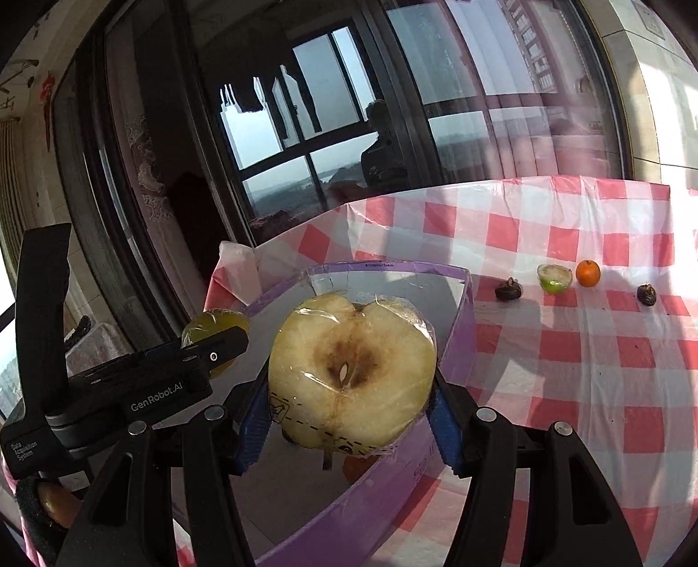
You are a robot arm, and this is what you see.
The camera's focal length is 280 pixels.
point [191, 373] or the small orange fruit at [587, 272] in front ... Point [191, 373]
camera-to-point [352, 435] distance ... 0.080 metres
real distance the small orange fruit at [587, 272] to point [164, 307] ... 1.366 metres
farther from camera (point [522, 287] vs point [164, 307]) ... Point [164, 307]
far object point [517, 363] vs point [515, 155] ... Point [515, 155]
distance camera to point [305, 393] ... 0.087 metres
